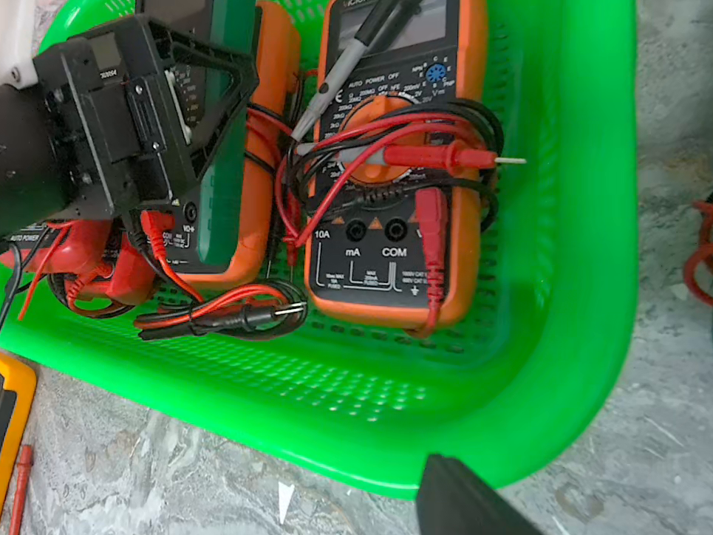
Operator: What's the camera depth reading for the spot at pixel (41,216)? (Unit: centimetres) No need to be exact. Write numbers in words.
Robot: Seventeen centimetres
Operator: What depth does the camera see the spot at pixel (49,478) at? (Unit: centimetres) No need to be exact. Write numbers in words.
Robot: Thirty-seven centimetres
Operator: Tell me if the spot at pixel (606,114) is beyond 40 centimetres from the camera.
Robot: No
